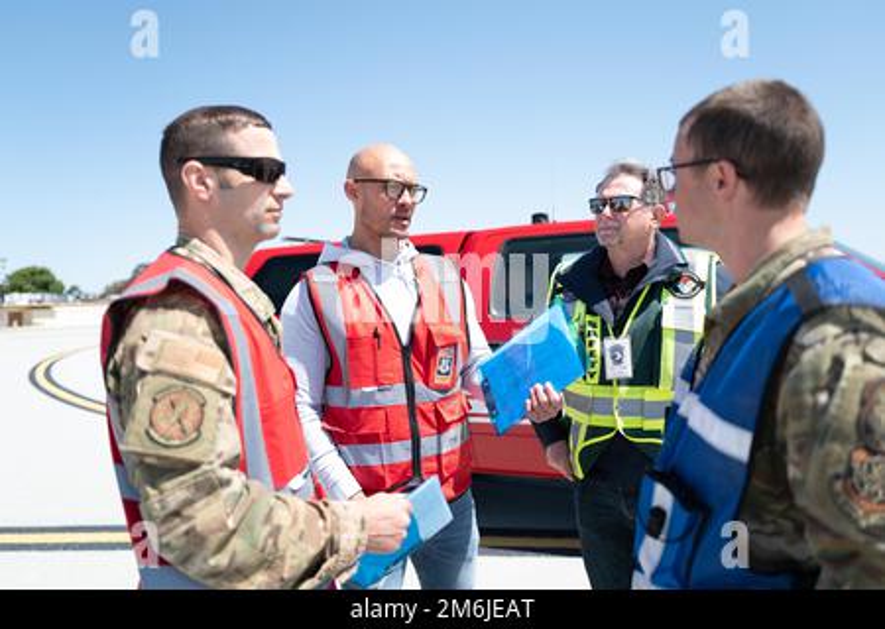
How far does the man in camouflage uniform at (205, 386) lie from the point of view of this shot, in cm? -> 132.3 centimetres
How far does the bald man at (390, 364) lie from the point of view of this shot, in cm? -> 199.9 centimetres
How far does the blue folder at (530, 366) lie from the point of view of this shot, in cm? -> 208.8 centimetres
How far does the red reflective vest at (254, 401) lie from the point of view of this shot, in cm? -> 140.7 centimetres
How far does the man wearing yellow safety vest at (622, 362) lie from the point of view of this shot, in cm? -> 216.1 centimetres
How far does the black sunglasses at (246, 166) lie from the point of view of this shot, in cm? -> 156.1 centimetres
